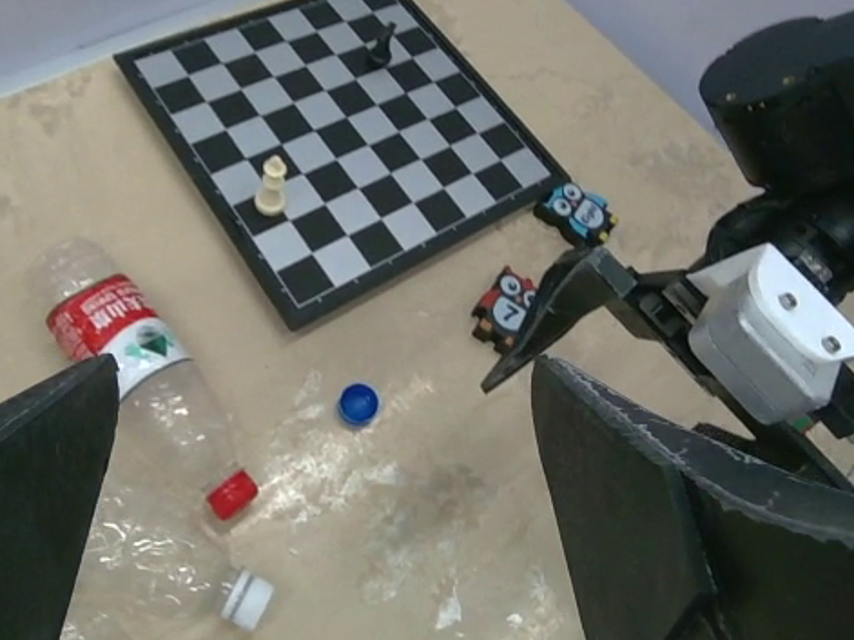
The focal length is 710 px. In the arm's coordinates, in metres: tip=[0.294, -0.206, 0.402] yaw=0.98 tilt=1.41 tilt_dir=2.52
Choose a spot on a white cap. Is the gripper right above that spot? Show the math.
White cap: at (247, 602)
Going straight down, the gripper lands at: (249, 582)
Error right in the picture ≈ -0.001 m
Error up in the picture ≈ -0.011 m
Picture right, in the arm's axes = (cos(yaw), sin(yaw)) = (cos(0.98), sin(0.98)) = (0.557, 0.830)
Picture up, in the arm's axes = (-sin(yaw), cos(yaw)) = (-0.830, 0.557)
Move = error right × picture right + error up × picture up = -0.001 × (0.557, 0.830) + (-0.011) × (-0.830, 0.557) = (0.009, -0.007) m
Goal = tip + move = (0.294, -0.206) + (0.009, -0.007) = (0.303, -0.213) m
Length of the move = √(0.009² + (-0.007)²) = 0.011 m
Lined up (within 0.02 m)? 0.011 < 0.02, so yes
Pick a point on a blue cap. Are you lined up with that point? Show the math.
Blue cap: at (359, 399)
Going straight down, the gripper lands at: (249, 582)
Error right in the picture ≈ 0.075 m
Error up in the picture ≈ 0.134 m
Picture right, in the arm's axes = (cos(yaw), sin(yaw)) = (cos(0.98), sin(0.98)) = (0.557, 0.830)
Picture up, in the arm's axes = (-sin(yaw), cos(yaw)) = (-0.830, 0.557)
Move = error right × picture right + error up × picture up = 0.075 × (0.557, 0.830) + 0.134 × (-0.830, 0.557) = (-0.069, 0.137) m
Goal = tip + move = (0.294, -0.206) + (-0.069, 0.137) = (0.225, -0.069) m
Length of the move = √((-0.069)² + 0.137²) = 0.153 m
Lined up (within 0.02 m)? 0.153 ≥ 0.02, so no
